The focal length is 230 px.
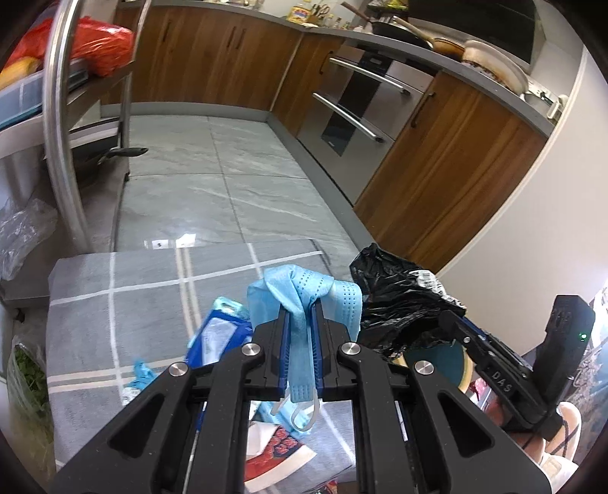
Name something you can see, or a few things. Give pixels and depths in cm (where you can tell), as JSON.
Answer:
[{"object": "blue face mask", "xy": [304, 296], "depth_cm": 10.9}, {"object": "grey checked mat", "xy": [152, 289], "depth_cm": 28.8}, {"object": "red printed packet", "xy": [281, 456]}]

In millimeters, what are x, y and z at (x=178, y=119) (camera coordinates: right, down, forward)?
(-762, -809, 1141)

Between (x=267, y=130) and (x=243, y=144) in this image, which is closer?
(x=243, y=144)

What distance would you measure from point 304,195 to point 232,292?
76.5cm

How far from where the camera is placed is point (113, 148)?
48.0 centimetres

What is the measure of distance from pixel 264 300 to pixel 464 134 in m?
0.697

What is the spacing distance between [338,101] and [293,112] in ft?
1.348

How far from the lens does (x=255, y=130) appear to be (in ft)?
4.443

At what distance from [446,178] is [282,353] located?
0.691 metres

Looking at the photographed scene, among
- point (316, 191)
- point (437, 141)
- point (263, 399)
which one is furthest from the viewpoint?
point (316, 191)

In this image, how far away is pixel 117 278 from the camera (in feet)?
0.881

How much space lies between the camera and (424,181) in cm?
62.8

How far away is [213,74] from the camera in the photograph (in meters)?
1.066

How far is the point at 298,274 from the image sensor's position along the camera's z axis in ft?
0.377

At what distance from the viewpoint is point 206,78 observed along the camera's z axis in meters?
1.065

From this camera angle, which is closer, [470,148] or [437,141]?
[470,148]

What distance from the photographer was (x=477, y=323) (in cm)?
42.1

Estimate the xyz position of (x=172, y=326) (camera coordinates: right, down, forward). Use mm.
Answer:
(-174, 104, 270)
